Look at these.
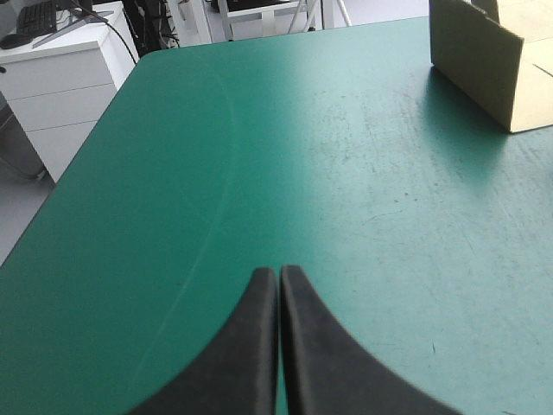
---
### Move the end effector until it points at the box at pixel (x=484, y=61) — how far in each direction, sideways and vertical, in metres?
0.221 m to the right / 0.034 m up

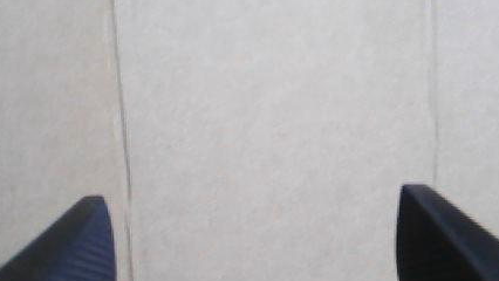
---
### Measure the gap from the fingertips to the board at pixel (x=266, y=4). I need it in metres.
~0.167 m

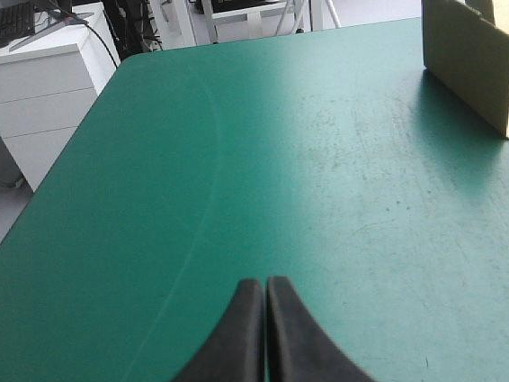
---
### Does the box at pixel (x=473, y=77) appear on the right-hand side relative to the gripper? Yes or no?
yes

